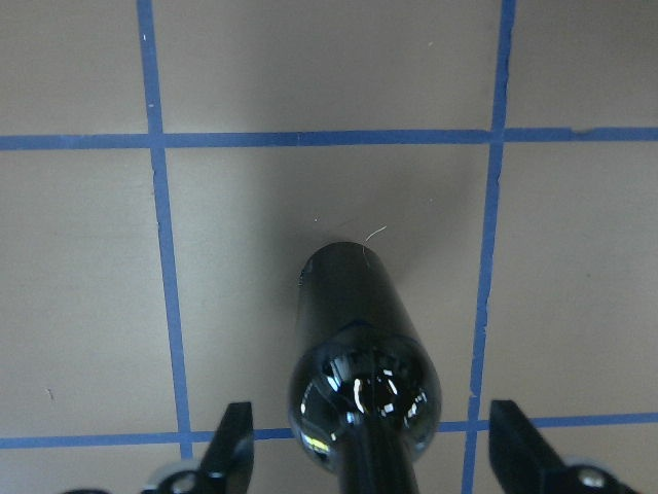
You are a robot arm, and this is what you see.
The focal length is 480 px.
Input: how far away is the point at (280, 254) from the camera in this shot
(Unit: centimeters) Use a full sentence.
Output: The point at (280, 254) lies at roughly 35.6 centimeters from the camera.
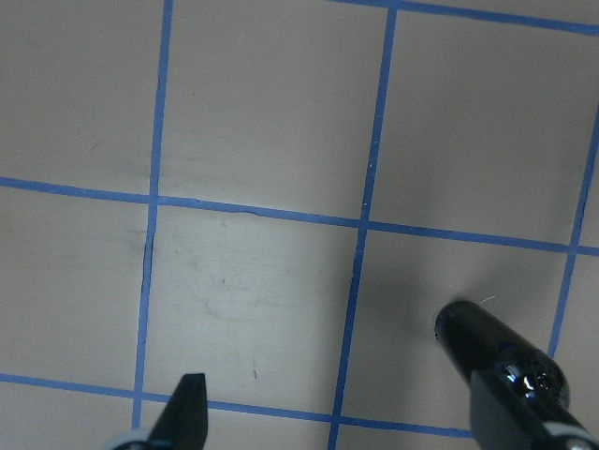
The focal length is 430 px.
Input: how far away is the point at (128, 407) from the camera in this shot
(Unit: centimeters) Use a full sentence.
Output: The point at (128, 407) lies at roughly 52.4 centimeters from the camera.
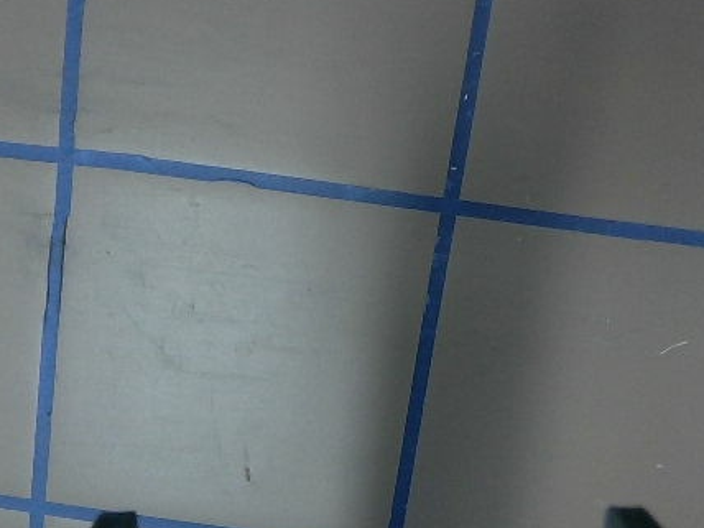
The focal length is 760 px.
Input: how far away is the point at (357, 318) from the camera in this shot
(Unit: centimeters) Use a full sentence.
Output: The point at (357, 318) lies at roughly 48.7 centimeters from the camera.
